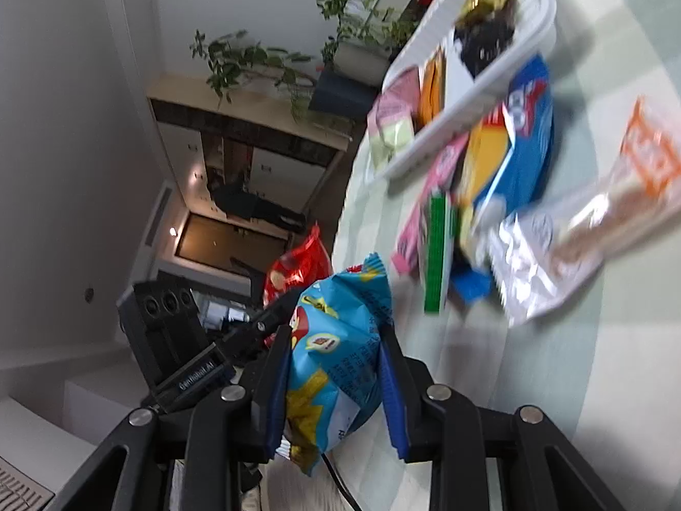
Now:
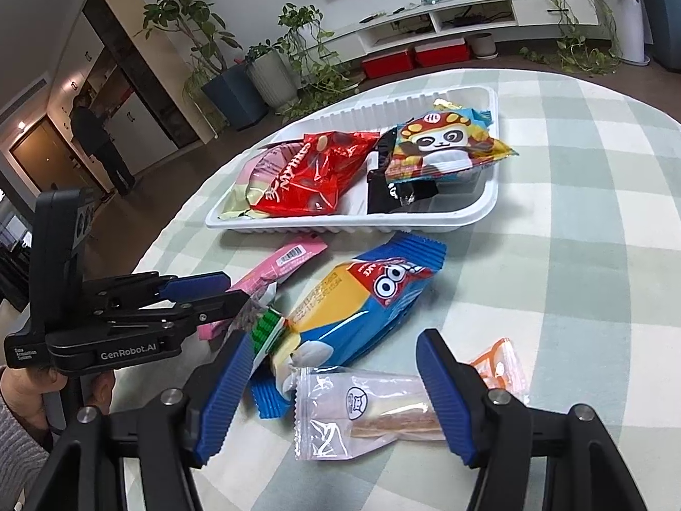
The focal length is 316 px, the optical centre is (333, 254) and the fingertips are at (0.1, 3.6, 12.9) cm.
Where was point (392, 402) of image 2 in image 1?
[575, 213]
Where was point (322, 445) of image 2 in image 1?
[532, 299]
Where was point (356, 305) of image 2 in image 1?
[502, 149]
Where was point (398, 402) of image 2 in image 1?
[580, 209]
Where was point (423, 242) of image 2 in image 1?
[527, 71]
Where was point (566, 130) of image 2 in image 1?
out of view
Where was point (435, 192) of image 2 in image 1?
[513, 29]
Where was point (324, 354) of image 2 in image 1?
[499, 208]
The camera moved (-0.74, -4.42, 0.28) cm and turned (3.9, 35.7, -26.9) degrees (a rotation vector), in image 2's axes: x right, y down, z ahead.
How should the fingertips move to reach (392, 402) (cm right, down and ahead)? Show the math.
In image 1: (575, 213)
Lens distortion: significant, but it mostly cancels in the depth
With the camera's turn undone = (575, 213) rotated by (-3.9, -35.7, 26.9) degrees = (338, 291)
Shift in y = 291 − 402 = -111 px
Pixels from centre = 291 − 254 = 37 px
Depth = (focal length × move down − pixels from centre × move ahead) / shift = (316 × (-4.42) − 37 × 0.28) / (-111) = (-1396.72 − 10.36) / (-111) = -1407.08 / (-111) = 12.7 cm
Right of the camera ≈ 2.6 cm
Down from the camera ≈ 6.5 cm
From the fingertips = (right, down, depth) − fingertips = (2.6, 6.5, 12.7) − (0.1, 3.6, 12.9) = (2.5, 2.9, -0.2) cm
Would the fingertips close on that exact spot? no
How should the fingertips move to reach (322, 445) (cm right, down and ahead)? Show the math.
In image 1: (532, 299)
Lens distortion: too large to triangulate
Depth by eye ≈ 12.8 cm
Right of the camera ≈ -0.5 cm
Down from the camera ≈ 8.9 cm
From the fingertips = (right, down, depth) − fingertips = (-0.5, 8.9, 12.8) − (0.1, 3.6, 12.9) = (-0.6, 5.3, -0.1) cm
Would the fingertips close on that exact spot? no
